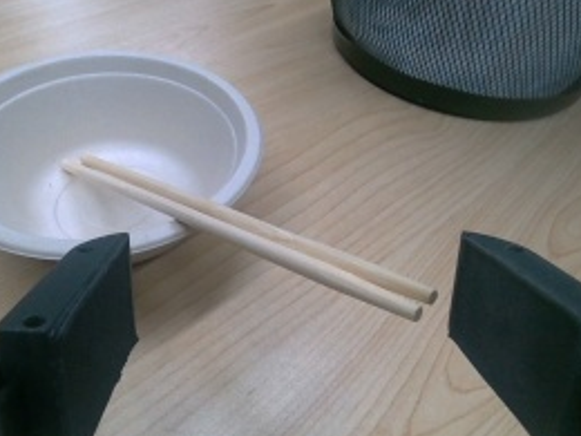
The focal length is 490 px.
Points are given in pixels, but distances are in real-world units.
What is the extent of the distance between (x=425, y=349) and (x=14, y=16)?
0.354 meters

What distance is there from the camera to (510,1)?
0.902ft

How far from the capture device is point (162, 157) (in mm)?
241

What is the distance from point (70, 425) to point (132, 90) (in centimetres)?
20.3

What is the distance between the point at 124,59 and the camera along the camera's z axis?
0.236 meters

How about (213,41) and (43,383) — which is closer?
(43,383)

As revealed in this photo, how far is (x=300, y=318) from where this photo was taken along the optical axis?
20.0 centimetres

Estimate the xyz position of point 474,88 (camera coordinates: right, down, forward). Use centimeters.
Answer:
(11.1, -7.9, 30.9)

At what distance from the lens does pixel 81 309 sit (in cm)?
7.2

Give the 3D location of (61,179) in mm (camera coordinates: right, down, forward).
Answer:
(-110, -18, 224)

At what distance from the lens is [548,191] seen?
0.916ft

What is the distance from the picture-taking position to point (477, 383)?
7.50 inches

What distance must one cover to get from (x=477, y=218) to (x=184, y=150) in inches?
5.98

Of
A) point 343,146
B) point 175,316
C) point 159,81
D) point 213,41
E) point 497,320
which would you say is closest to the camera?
point 497,320

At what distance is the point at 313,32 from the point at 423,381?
0.918ft

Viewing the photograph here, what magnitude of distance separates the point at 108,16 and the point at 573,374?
377 mm

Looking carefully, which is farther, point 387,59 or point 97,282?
point 387,59

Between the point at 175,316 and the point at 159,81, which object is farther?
the point at 159,81

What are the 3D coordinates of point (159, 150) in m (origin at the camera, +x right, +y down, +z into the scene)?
(-0.067, -0.034, 0.242)

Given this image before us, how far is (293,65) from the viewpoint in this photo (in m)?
0.339

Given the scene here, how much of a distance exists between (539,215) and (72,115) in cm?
24.4

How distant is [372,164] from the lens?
0.275m

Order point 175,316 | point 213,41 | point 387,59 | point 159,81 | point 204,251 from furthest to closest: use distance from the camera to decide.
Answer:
point 213,41, point 387,59, point 159,81, point 204,251, point 175,316
